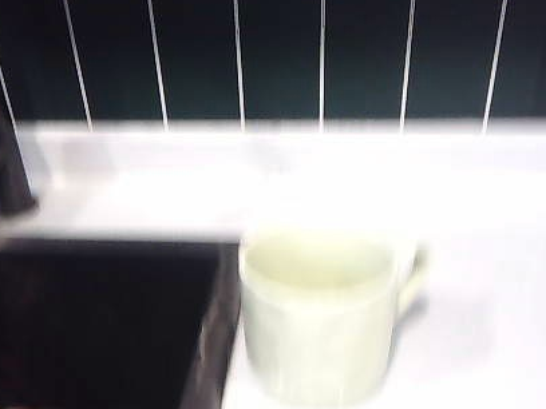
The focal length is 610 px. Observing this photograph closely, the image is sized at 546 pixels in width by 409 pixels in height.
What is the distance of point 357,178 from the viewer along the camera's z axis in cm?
61.1

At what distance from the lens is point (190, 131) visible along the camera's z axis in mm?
611

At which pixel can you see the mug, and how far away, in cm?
[320, 317], 31.3 cm

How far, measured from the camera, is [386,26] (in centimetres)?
55.4

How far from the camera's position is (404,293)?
1.199 feet

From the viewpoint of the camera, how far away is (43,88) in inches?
23.97

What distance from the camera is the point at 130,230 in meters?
0.539

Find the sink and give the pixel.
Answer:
(31, 360)

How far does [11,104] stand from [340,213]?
350 mm

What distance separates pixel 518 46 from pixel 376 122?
0.139 metres

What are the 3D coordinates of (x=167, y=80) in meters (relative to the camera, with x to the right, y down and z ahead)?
(-0.101, -0.119, 0.594)

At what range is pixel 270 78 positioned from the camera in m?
0.585

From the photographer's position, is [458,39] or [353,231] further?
[458,39]

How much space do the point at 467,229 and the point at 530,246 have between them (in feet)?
0.169

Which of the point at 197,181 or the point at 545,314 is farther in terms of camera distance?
the point at 197,181

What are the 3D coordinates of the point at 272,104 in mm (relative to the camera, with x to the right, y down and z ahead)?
(-1, -97, 598)

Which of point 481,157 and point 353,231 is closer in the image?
point 353,231

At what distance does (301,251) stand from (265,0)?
0.281m

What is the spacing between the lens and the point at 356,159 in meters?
0.603
